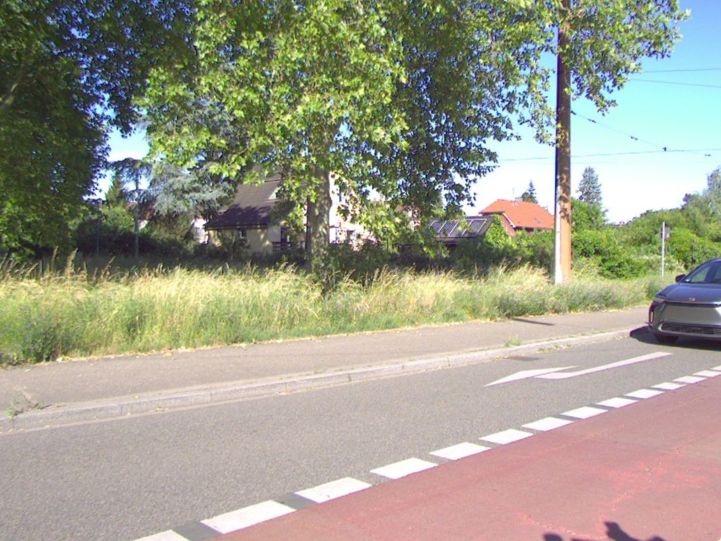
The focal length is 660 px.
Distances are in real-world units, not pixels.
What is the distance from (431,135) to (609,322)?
22.5 ft

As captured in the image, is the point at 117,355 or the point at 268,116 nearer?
the point at 117,355

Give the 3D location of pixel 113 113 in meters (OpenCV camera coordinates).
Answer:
(-10.14, -6.19, 26.19)

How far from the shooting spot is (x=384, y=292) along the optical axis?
43.2ft

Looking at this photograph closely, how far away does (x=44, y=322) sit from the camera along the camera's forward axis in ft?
25.7

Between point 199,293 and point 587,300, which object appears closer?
point 199,293

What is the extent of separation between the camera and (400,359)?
30.3ft

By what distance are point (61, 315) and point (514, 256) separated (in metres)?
28.2

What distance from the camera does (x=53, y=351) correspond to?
8260mm

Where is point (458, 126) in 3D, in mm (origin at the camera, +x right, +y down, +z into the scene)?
(2458, -3496, 16723)

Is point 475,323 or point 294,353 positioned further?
point 475,323

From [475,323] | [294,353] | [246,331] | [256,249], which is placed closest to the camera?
[294,353]

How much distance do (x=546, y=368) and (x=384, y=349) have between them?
2.31 metres

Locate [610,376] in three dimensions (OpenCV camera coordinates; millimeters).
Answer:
(3202, 1312, 8719)

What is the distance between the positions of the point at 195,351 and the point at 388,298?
17.0ft

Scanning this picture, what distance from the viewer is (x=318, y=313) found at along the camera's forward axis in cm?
1166

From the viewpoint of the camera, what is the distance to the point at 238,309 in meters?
10.1

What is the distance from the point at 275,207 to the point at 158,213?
32911 mm

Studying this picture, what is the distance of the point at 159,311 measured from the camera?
9455 mm

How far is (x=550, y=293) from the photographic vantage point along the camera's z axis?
15.8m

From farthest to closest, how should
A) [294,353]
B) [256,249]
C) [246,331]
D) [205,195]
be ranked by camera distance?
[205,195], [256,249], [246,331], [294,353]

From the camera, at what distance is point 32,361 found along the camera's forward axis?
7.94 meters

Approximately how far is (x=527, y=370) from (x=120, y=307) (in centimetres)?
582
